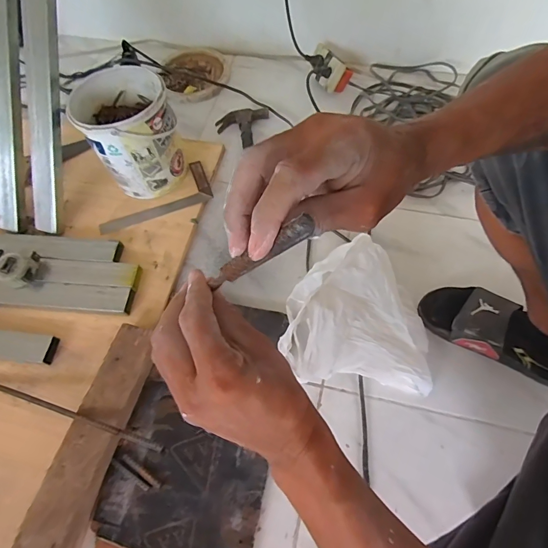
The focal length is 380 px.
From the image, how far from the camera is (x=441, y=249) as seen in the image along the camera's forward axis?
74.1 cm

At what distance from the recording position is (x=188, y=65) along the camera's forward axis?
104.0 cm

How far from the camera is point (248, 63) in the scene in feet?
3.410

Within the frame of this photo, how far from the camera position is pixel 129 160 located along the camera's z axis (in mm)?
734

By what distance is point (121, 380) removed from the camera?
2.036 ft

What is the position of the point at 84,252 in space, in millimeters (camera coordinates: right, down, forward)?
(-379, -44, 756)

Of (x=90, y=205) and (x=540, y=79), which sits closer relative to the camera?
(x=540, y=79)

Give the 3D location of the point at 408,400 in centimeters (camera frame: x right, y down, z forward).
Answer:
(22.5, 21.2, 63.3)

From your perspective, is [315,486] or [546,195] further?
[546,195]

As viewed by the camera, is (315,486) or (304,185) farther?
(315,486)

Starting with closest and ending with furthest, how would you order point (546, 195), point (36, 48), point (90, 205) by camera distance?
point (546, 195), point (36, 48), point (90, 205)

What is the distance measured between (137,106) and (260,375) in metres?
0.753

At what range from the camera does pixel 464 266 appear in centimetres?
72.3

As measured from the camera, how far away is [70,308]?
0.703 metres

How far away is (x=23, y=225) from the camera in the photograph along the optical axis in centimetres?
81.7

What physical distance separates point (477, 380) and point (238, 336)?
0.548m

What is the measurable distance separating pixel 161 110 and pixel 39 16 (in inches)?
9.57

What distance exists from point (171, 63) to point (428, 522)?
1.189 meters

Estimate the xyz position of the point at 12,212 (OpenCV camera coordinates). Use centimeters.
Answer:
(-54.3, -12.9, 78.5)

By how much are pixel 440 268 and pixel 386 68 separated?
23.24 inches

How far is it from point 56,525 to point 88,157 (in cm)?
74.3

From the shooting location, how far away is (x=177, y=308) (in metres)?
0.253

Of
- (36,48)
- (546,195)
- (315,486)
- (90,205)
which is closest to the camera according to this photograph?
(315,486)
